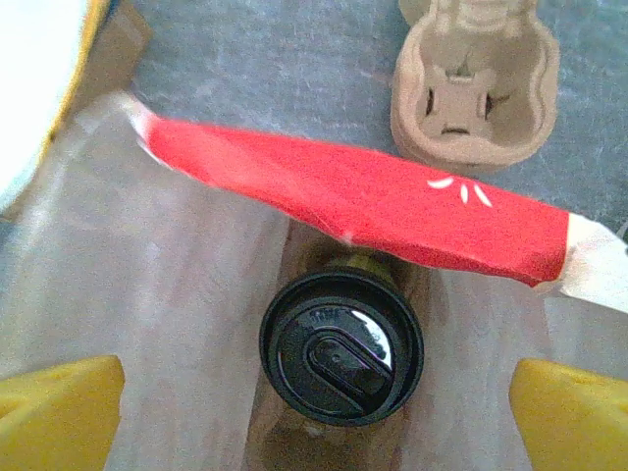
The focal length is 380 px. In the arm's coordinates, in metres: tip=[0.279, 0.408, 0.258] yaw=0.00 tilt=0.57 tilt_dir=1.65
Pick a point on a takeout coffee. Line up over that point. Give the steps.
Takeout coffee: pixel (341, 358)
Where the gripper would land: (329, 325)
Gap right in the picture ≈ 0.006 m
Gap up in the picture ≈ -0.017 m
Picture right, in the arm's axes = (cos(yaw), sin(yaw)) = (cos(0.00), sin(0.00)) = (1.000, 0.000)
Picture up, in the arm's axes = (-sin(yaw), cos(yaw)) = (0.000, 1.000)
Move = gap right * picture right + gap up * picture up = 0.006 * (1.000, 0.000) + (-0.017) * (0.000, 1.000) = (0.006, -0.017) m
Goal = tip + move = (0.279, 0.408) + (0.006, -0.017) = (0.285, 0.391) m
Length of the move = sqrt(0.006^2 + (-0.017)^2) = 0.018 m
Lined up to begin with (within 0.02 m)? 0.018 < 0.02, so yes
